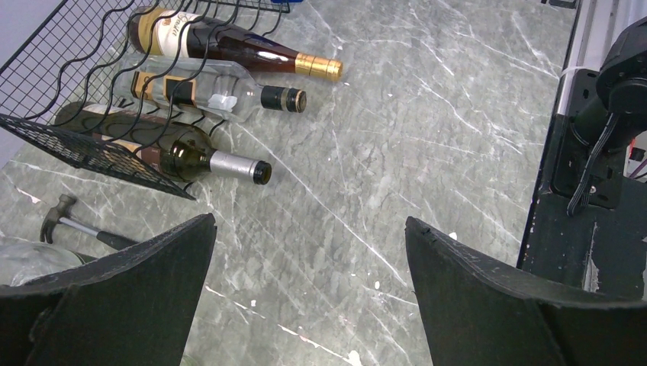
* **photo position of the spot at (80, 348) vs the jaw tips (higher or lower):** lower
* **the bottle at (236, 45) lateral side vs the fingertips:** left
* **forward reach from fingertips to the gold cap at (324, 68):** 33.0 cm
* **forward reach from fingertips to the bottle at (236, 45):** 36.8 cm
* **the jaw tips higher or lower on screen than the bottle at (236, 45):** lower
